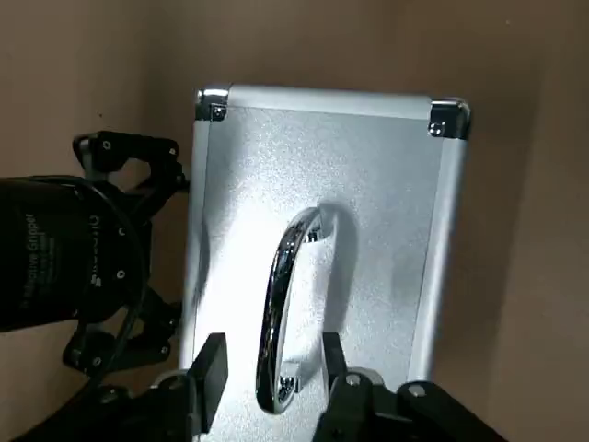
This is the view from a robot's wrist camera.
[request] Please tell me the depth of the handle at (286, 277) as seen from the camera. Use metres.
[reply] 0.162 metres.
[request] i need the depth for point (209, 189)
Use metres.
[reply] 0.213 metres.
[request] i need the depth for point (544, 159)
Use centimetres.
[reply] 31.4 centimetres.
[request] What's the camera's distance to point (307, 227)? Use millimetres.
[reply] 180 millimetres.
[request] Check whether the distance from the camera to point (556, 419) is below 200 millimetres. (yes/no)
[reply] No.
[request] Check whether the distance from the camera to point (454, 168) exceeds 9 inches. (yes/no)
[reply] No.
